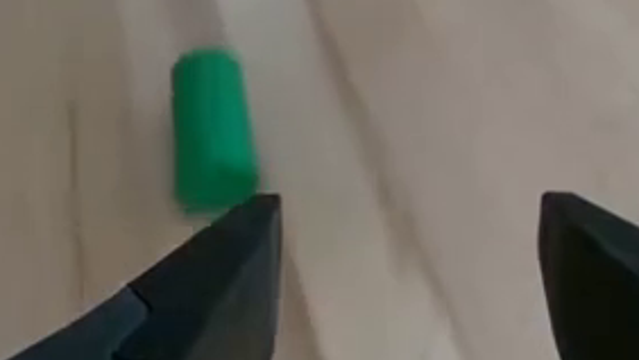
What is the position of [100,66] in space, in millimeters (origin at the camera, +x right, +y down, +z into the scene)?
(-98, -51, 331)

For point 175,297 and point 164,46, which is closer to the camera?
point 175,297

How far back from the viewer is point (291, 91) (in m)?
0.323

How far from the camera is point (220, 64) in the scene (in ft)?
0.974

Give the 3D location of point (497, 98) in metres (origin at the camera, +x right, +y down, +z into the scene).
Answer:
(0.078, -0.036, 0.320)

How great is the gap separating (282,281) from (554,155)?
0.124m

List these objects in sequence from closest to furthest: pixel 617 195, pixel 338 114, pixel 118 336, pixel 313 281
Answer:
pixel 118 336 → pixel 313 281 → pixel 617 195 → pixel 338 114

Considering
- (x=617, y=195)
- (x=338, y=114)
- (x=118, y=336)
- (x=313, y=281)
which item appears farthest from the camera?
(x=338, y=114)

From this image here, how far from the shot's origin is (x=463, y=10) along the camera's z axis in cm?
35.6

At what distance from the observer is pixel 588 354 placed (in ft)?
0.297

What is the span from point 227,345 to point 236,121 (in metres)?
0.210

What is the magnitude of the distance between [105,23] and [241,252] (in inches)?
11.49

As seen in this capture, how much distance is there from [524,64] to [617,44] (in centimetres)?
5.0

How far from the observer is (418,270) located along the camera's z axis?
27.0 centimetres

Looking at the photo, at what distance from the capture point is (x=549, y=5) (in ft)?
1.175

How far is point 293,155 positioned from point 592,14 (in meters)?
0.170

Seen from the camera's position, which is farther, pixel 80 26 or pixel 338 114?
pixel 80 26

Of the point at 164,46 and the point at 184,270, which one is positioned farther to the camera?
the point at 164,46

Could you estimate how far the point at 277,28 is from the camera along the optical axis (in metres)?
0.347

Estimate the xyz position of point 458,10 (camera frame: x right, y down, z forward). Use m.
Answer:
(0.069, -0.084, 0.356)

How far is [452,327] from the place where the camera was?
257 mm

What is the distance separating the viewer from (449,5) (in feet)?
1.175

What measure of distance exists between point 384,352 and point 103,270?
10.3 centimetres
